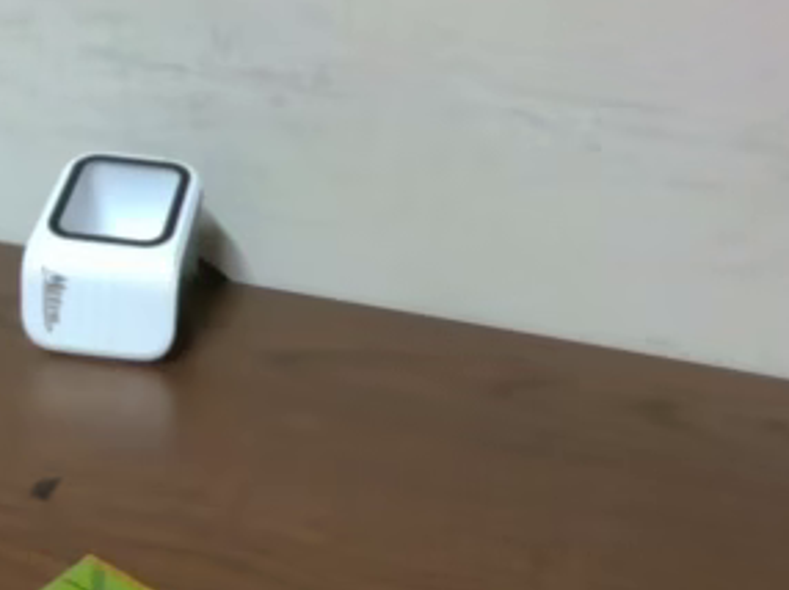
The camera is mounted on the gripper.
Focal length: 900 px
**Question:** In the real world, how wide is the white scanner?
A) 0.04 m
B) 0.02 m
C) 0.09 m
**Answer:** C

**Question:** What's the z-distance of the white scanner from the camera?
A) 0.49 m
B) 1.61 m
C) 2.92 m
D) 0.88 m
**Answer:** A

